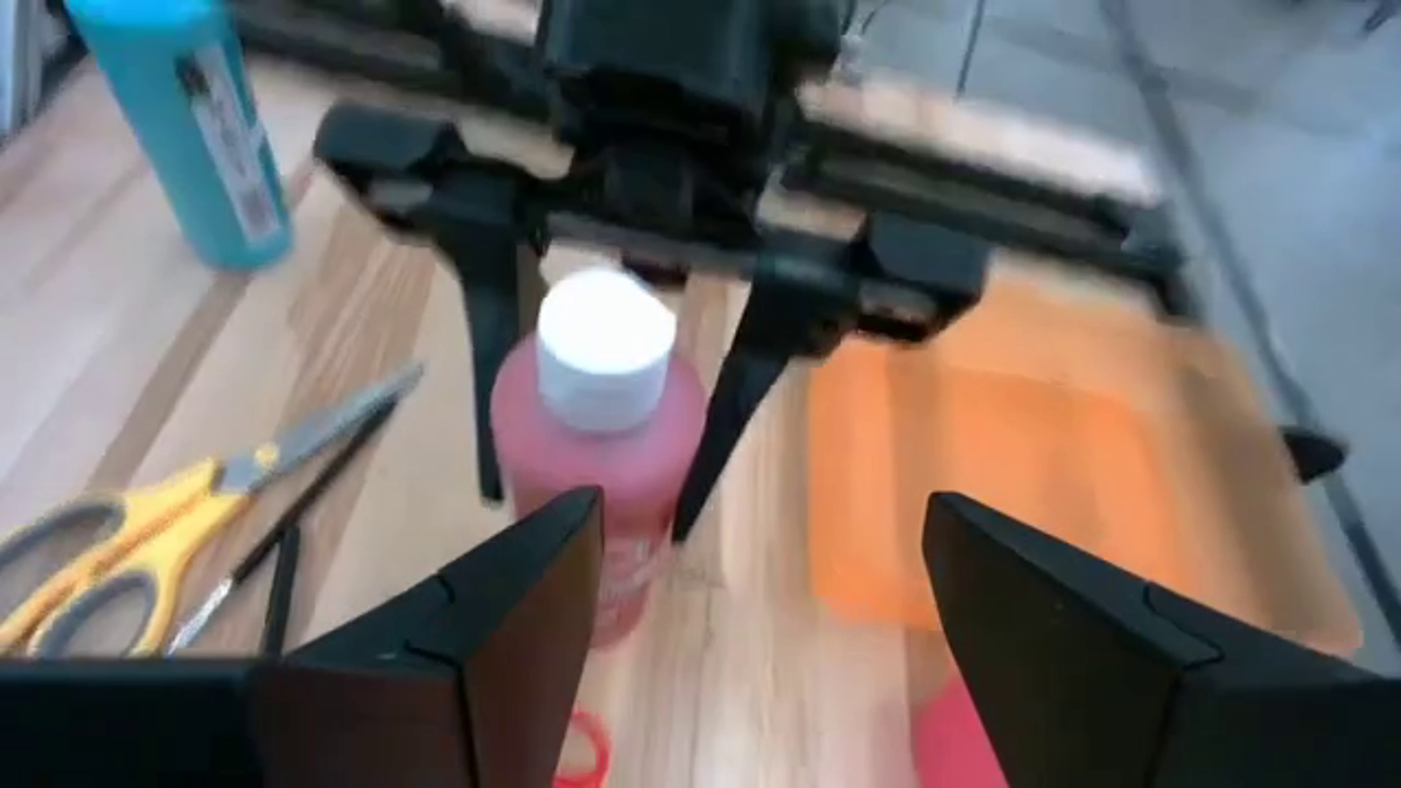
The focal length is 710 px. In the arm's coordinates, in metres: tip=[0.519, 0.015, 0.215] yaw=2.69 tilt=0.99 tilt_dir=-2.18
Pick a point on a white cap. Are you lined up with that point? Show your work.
White cap: pixel (605, 329)
Where the gripper would land, going straight down: (596, 747)
Gap right in the image ≈ -0.027 m
Gap up in the image ≈ 0.040 m
Image right, in the arm's axes = (cos(yaw), sin(yaw)) = (cos(2.69), sin(2.69)) = (-0.900, 0.436)
Image up, in the arm's axes = (-sin(yaw), cos(yaw)) = (-0.436, -0.900)
Move = gap right × image right + gap up × image up = -0.027 × (-0.900, 0.436) + 0.040 × (-0.436, -0.900) = (0.007, -0.048) m
Goal = tip + move = (0.519, 0.015) + (0.007, -0.048) = (0.526, -0.033) m
Length of the move = √(0.007² + (-0.048)²) = 0.049 m
Lined up (within 0.02 m)? 0.049 ≥ 0.02, so no
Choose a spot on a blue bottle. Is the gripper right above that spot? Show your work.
Blue bottle: pixel (163, 42)
Where the gripper would land, going straight down: (596, 747)
Gap right in the image ≈ -0.201 m
Gap up in the image ≈ 0.217 m
Image right, in the arm's axes = (cos(yaw), sin(yaw)) = (cos(2.69), sin(2.69)) = (-0.900, 0.436)
Image up, in the arm's axes = (-sin(yaw), cos(yaw)) = (-0.436, -0.900)
Move = gap right × image right + gap up × image up = -0.201 × (-0.900, 0.436) + 0.217 × (-0.436, -0.900) = (0.086, -0.283) m
Goal = tip + move = (0.519, 0.015) + (0.086, -0.283) = (0.605, -0.268) m
Length of the move = √(0.086² + (-0.283)²) = 0.296 m
Lined up (within 0.02 m)? 0.296 ≥ 0.02, so no
